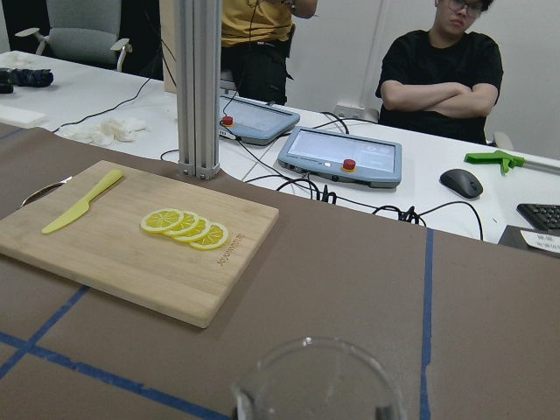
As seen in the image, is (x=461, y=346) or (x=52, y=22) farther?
(x=52, y=22)

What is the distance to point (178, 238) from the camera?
53.7cm

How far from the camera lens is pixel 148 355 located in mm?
415

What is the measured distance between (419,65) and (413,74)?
44 mm

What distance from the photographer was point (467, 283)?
1.809ft

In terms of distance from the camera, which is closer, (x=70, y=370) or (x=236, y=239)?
(x=70, y=370)

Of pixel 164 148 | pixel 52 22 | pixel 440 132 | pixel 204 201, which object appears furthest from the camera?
pixel 52 22

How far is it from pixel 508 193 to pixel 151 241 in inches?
33.65

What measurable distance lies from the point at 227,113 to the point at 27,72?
659mm

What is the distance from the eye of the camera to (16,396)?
1.201ft

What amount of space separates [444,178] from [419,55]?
0.837 metres

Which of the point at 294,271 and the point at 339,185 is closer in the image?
the point at 294,271

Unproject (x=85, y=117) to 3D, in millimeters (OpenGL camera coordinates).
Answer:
(-546, 254, -1128)

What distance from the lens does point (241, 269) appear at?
0.516m

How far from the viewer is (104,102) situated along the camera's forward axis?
4.040 feet

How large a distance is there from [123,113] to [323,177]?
0.634 m

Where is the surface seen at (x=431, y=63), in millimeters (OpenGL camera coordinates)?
(598, 576, -1603)

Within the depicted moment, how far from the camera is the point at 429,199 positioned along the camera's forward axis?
93.0 centimetres

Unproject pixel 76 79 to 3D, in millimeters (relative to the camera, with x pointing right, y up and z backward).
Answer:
(-697, 442, -1377)

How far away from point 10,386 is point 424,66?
1656 mm

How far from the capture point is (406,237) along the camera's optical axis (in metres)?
0.626

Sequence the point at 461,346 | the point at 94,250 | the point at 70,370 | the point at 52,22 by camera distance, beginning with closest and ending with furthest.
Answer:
1. the point at 70,370
2. the point at 461,346
3. the point at 94,250
4. the point at 52,22

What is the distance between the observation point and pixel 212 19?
1.823 feet
